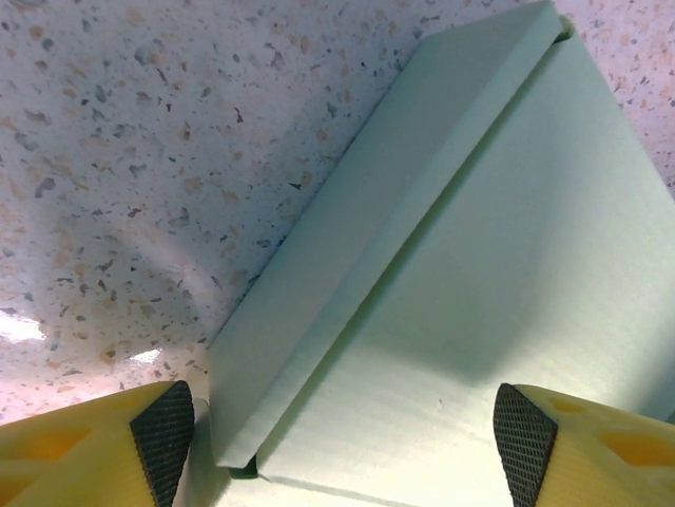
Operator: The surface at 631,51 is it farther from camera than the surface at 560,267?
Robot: yes
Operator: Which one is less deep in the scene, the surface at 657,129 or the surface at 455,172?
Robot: the surface at 455,172
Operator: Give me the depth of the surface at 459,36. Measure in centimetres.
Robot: about 8.8 cm
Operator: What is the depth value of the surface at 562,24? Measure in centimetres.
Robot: about 7.1 cm
